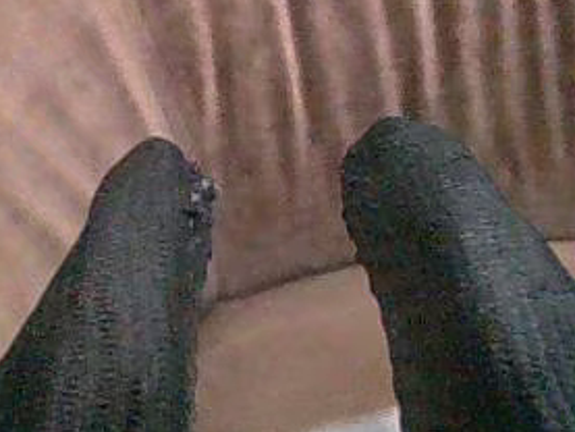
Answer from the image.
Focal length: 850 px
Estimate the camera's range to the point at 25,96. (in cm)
41.5 cm from the camera.

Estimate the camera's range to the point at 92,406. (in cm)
6.3 cm from the camera.

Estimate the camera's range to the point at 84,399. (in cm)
6.3 cm from the camera.

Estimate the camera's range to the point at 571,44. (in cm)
55.9 cm from the camera.

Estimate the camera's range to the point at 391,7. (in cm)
52.7 cm from the camera.

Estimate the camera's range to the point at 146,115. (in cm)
48.2 cm from the camera.

